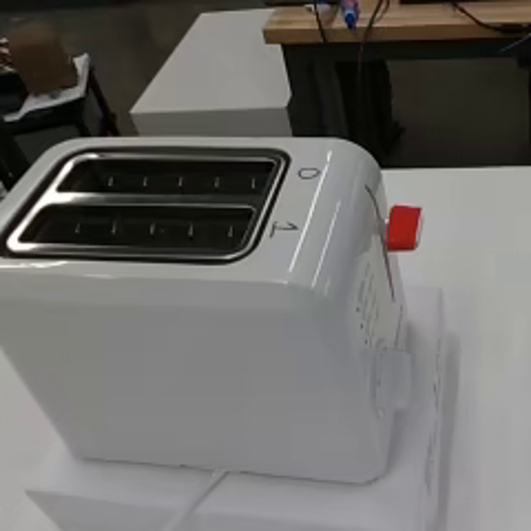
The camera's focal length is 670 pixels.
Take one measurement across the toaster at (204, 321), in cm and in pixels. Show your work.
Physical size ~ 21.6 cm
Opposite edges: (203, 466), (207, 140)
Size in pixels = sqrt((207 - 203)**2 + (466 - 140)**2) = 326 px
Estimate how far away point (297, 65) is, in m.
1.260
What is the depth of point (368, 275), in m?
0.398
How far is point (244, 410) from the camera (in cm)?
40.6
